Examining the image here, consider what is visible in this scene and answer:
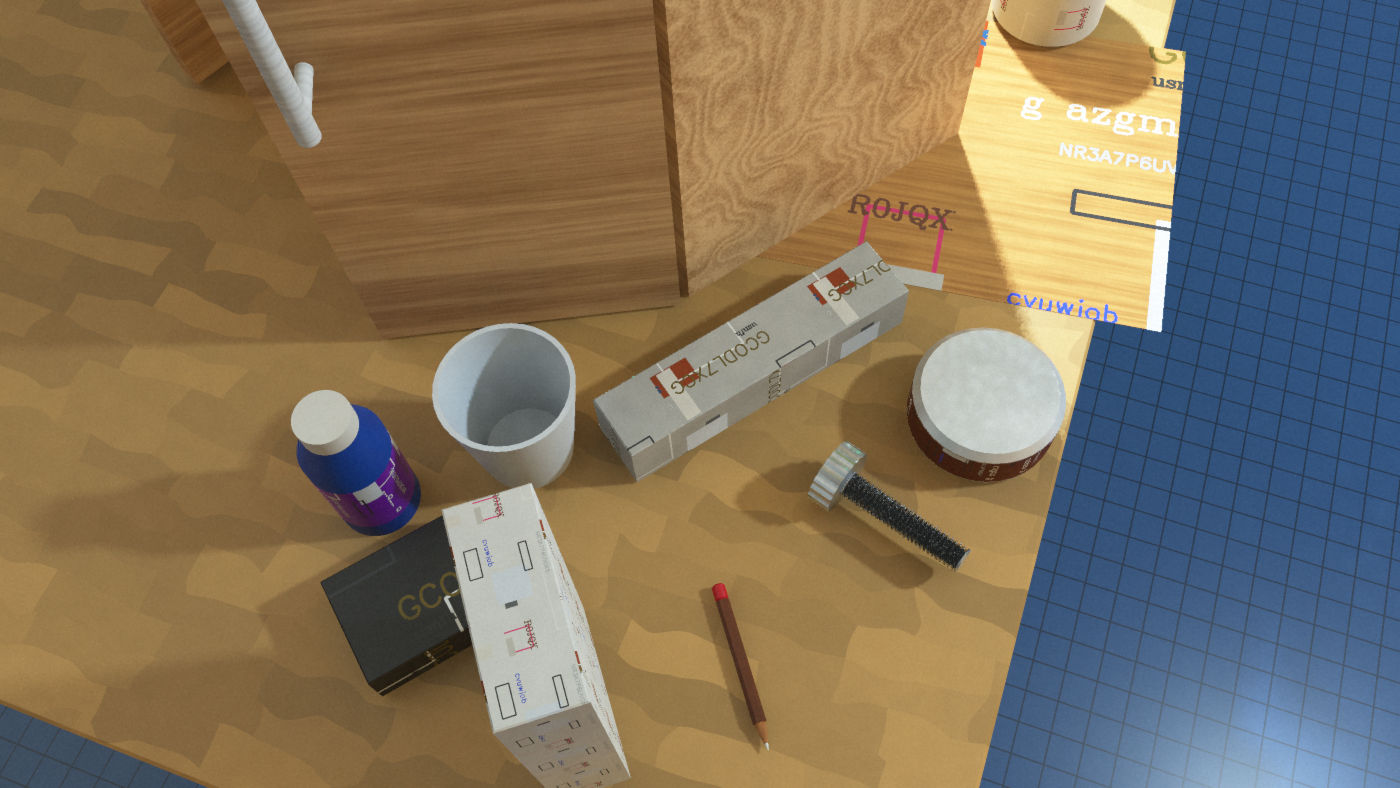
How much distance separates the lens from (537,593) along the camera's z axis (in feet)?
1.561

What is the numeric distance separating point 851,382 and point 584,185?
0.665ft

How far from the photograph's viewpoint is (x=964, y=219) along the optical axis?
0.763 meters

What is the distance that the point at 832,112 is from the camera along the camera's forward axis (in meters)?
0.678

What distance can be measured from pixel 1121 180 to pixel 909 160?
0.444 feet

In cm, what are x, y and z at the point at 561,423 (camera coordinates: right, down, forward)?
(-7.2, 1.5, 62.4)

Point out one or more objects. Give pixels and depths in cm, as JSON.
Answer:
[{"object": "pencil", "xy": [741, 661], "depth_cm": 63.6}, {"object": "bolt", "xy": [879, 504], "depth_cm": 65.3}]

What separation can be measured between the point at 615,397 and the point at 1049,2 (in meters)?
0.390

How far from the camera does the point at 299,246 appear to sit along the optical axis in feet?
2.532

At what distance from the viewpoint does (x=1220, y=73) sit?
5.883 feet

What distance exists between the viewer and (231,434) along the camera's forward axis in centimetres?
71.4

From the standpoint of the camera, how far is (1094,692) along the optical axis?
4.577 feet

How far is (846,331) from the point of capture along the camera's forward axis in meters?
0.692

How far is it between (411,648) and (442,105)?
0.275 meters

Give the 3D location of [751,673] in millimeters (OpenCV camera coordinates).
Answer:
(27, 147, 636)

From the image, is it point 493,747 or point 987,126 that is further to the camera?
point 987,126

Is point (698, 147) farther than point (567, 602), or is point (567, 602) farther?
point (698, 147)

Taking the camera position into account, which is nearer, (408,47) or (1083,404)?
(408,47)
